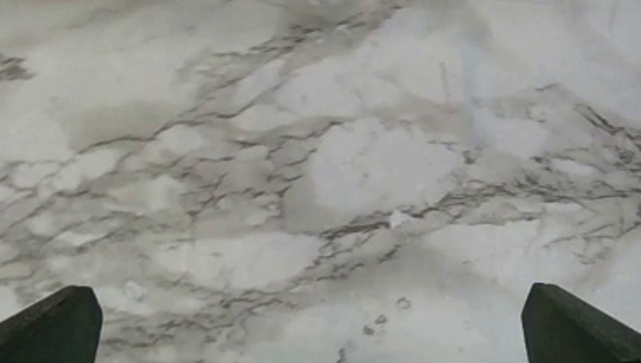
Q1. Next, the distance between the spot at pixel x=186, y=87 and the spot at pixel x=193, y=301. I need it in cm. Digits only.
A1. 9.9

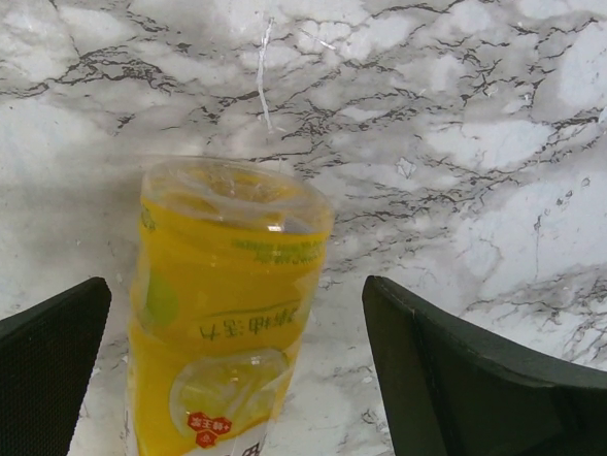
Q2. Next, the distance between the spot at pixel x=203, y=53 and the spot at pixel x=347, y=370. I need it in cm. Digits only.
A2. 18.2

